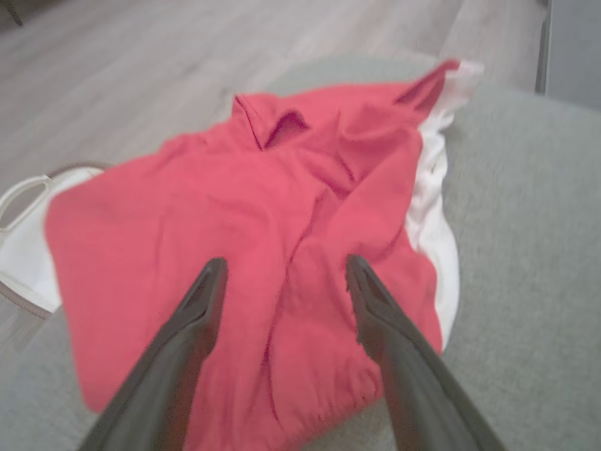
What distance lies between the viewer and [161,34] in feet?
3.64

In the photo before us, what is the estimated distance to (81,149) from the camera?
78.8 centimetres

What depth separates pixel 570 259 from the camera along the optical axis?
15.4 centimetres

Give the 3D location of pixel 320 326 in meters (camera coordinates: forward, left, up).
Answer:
(0.121, -0.008, -0.040)

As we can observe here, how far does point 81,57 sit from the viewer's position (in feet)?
3.43

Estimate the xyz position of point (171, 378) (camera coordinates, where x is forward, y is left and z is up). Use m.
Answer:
(0.061, 0.027, -0.032)

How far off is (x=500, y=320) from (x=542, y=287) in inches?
1.16

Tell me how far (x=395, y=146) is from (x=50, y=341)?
0.707 ft

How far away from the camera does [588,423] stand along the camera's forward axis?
113 millimetres

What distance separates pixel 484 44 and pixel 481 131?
108.3 centimetres

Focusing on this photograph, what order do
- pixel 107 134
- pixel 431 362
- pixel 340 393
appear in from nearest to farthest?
pixel 431 362, pixel 340 393, pixel 107 134

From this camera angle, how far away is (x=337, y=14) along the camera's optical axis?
115.6 cm

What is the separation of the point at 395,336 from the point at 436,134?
140 millimetres

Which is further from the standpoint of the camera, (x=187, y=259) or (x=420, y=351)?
(x=187, y=259)

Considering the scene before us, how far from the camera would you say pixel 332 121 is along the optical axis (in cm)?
18.5

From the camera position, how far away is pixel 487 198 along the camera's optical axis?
0.18 m

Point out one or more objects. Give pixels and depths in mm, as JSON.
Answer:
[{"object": "red-and-white garment", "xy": [235, 207], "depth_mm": 158}]

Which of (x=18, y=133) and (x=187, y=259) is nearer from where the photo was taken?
(x=187, y=259)
